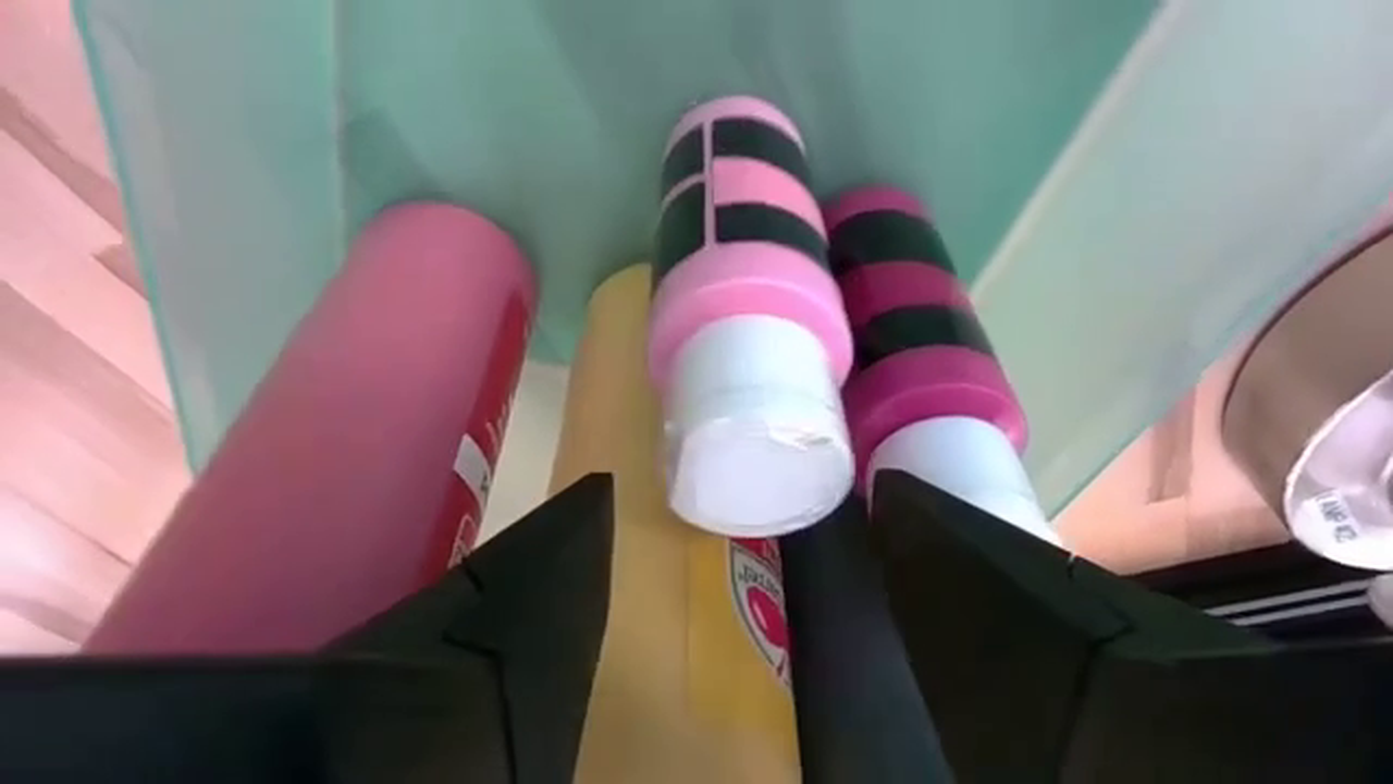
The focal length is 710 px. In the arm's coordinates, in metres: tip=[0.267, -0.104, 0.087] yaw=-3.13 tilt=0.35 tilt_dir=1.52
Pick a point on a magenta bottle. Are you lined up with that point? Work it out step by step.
Magenta bottle: at (923, 338)
Spot straight below the gripper: (760, 510)
Offset right in the image ≈ 0.031 m
Offset up in the image ≈ 0.008 m
Image right, in the arm's axes = (cos(yaw), sin(yaw)) = (cos(-3.13), sin(-3.13)) = (-1.000, -0.012)
Image up, in the arm's axes = (-sin(yaw), cos(yaw)) = (0.012, -1.000)
Move = offset right × image right + offset up × image up = 0.031 × (-1.000, -0.012) + 0.008 × (0.012, -1.000) = (-0.031, -0.008) m
Target = tip + move = (0.267, -0.104) + (-0.031, -0.008) = (0.236, -0.112) m
Distance to move = √((-0.031)² + (-0.008)²) = 0.032 m
Lined up (within 0.02 m)? 0.032 ≥ 0.02, so no
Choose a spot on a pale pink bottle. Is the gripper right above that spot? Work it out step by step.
Pale pink bottle: at (752, 327)
Spot straight below the gripper: (760, 510)
Offset right in the image ≈ -0.002 m
Offset up in the image ≈ 0.022 m
Image right, in the arm's axes = (cos(yaw), sin(yaw)) = (cos(-3.13), sin(-3.13)) = (-1.000, -0.012)
Image up, in the arm's axes = (-sin(yaw), cos(yaw)) = (0.012, -1.000)
Move = offset right × image right + offset up × image up = -0.002 × (-1.000, -0.012) + 0.022 × (0.012, -1.000) = (0.002, -0.022) m
Target = tip + move = (0.267, -0.104) + (0.002, -0.022) = (0.269, -0.126) m
Distance to move = √(0.002² + (-0.022)²) = 0.022 m
Lined up (within 0.02 m)? 0.022 ≥ 0.02, so no
